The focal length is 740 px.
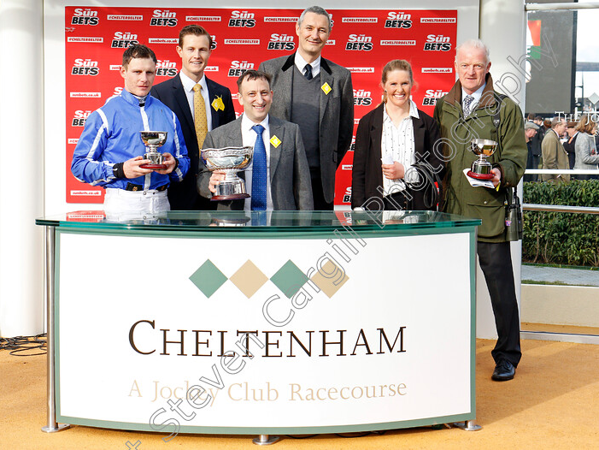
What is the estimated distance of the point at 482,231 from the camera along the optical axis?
193 inches

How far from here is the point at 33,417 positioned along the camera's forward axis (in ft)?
13.1

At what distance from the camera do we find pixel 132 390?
353cm

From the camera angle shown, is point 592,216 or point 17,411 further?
point 592,216

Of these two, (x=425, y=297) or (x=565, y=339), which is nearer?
(x=425, y=297)

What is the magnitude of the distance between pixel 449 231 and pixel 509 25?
3.10m

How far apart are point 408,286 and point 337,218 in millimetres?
516

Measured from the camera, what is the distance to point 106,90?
20.2 ft

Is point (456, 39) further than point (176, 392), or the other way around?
point (456, 39)

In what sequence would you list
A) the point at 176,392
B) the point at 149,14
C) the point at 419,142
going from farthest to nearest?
the point at 149,14 → the point at 419,142 → the point at 176,392

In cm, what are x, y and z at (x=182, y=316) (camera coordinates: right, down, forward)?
(-56, 44, 350)

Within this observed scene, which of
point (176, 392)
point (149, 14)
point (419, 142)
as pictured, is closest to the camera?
point (176, 392)

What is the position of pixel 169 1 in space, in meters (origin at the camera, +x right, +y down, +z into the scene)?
(-1.08, -1.86, 6.14)

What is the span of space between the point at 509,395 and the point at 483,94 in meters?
1.94

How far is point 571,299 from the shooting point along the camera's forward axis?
673cm

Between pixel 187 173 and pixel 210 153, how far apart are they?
797mm

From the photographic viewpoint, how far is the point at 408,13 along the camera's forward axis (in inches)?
245

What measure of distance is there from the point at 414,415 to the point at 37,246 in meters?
3.70

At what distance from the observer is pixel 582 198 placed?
6472 millimetres

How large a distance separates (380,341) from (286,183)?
1495 mm

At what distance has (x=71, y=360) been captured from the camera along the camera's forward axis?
3.60 metres

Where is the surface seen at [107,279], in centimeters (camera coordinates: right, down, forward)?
(-93, 26, 356)

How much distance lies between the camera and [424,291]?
369 centimetres
